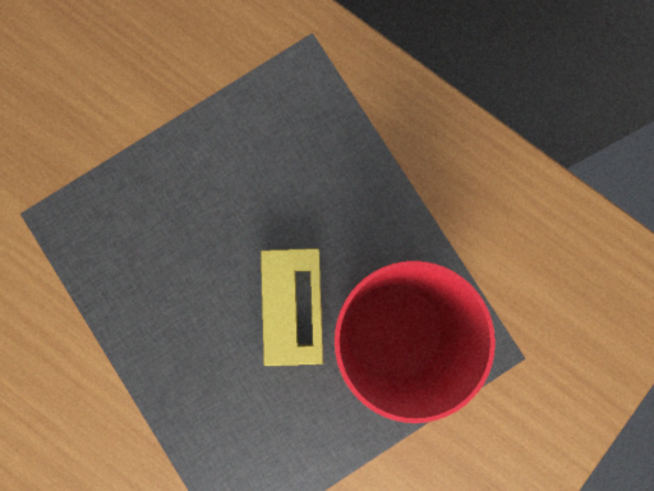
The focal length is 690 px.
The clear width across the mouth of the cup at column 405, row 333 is 0.08 metres.
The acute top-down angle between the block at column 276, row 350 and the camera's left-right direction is 88 degrees.
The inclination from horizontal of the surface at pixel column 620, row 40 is 90 degrees.
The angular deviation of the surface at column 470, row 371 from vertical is 3 degrees.
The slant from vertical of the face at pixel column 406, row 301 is 90 degrees.
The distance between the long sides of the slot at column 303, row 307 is 0.01 metres.
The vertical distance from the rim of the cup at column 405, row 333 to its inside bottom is 0.11 metres.
